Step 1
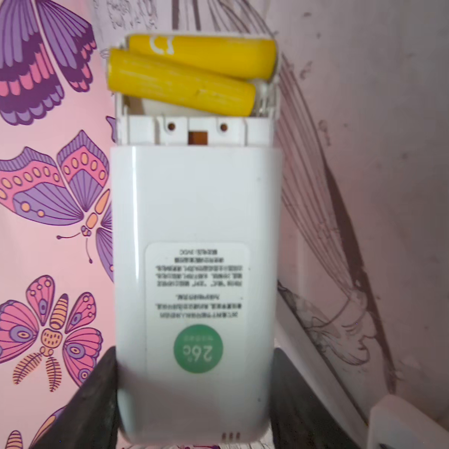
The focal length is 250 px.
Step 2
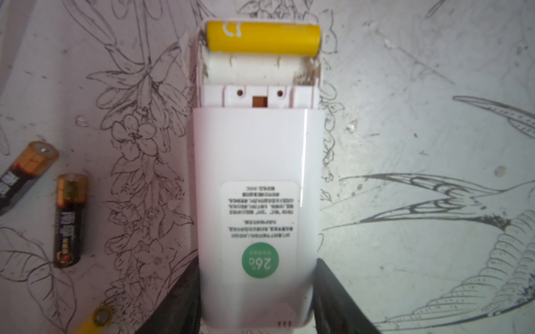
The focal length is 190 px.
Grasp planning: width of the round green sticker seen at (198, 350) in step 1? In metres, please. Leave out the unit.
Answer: 0.015
